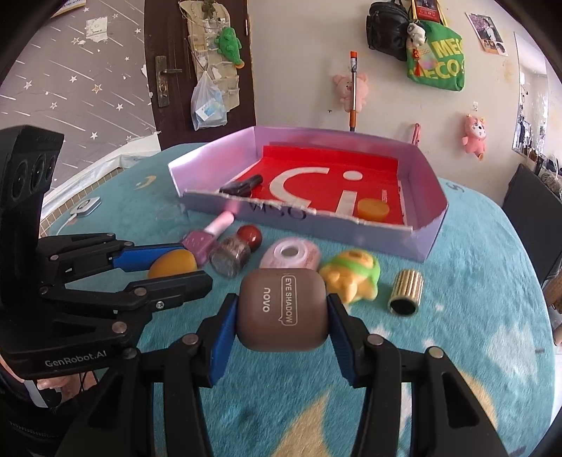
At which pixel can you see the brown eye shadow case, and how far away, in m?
[282, 308], 0.106 m

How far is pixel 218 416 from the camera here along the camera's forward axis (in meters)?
0.096

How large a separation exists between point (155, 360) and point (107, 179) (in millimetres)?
790

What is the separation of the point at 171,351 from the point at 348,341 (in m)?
0.068

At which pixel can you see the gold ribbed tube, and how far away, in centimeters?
(407, 291), 13.2 centimeters

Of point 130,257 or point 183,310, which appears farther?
point 183,310

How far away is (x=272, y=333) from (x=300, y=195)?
216 millimetres

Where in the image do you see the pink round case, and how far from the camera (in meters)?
(290,253), 0.169 meters

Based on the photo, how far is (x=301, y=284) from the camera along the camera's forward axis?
114mm

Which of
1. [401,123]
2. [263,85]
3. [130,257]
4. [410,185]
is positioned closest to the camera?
[130,257]

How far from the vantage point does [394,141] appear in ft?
0.965

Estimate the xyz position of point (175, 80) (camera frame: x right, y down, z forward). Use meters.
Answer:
(-0.487, -0.745, 0.681)

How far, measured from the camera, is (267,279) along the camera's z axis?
118mm

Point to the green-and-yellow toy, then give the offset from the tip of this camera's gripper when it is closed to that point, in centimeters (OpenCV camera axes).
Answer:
(350,275), offset (4.5, -1.5, 0.9)

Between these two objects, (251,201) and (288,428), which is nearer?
(288,428)

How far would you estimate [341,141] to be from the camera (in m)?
0.334

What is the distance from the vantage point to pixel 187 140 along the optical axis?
90.4 centimetres

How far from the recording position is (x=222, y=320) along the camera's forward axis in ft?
0.295

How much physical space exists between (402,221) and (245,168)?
283mm

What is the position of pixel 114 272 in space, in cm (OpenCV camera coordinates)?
(-19.2, 3.3, 19.1)

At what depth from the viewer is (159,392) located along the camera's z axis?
10.4cm
